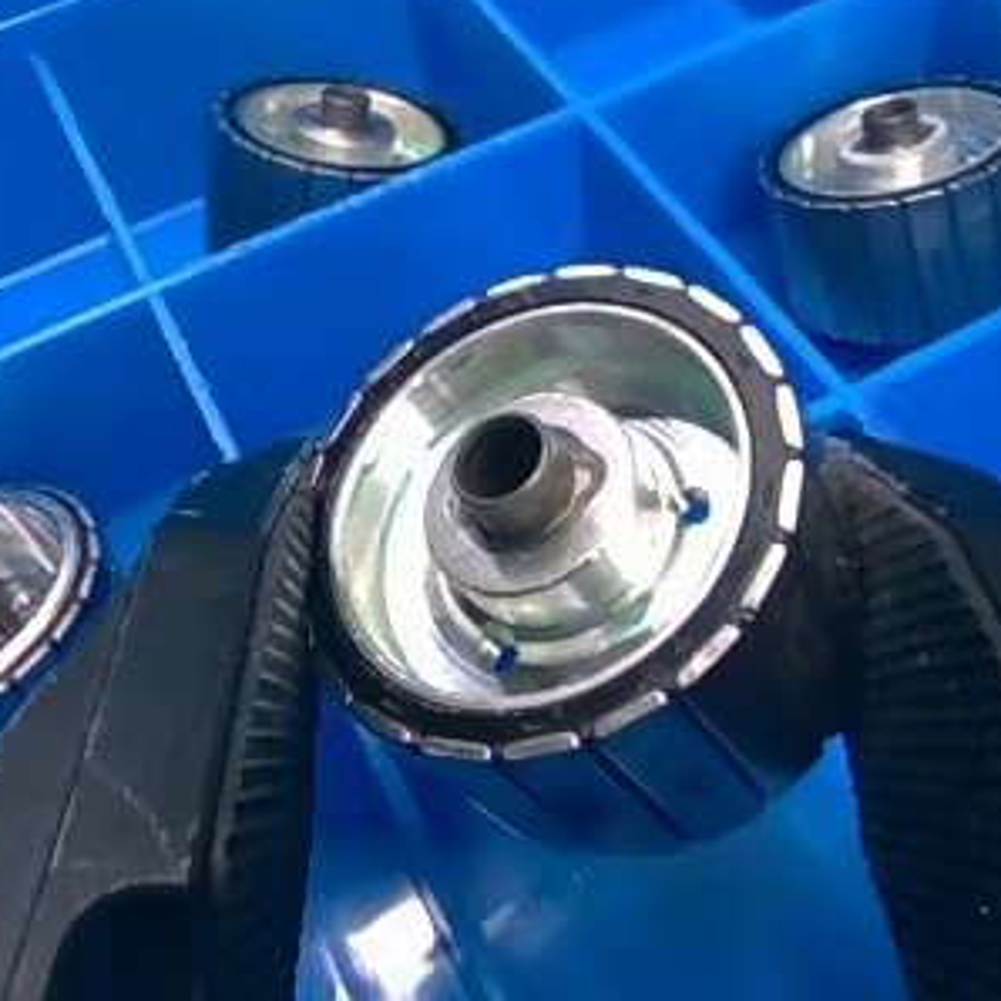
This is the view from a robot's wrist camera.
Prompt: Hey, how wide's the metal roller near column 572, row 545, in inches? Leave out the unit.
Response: 1.4

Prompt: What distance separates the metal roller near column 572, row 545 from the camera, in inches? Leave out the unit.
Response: 3.3

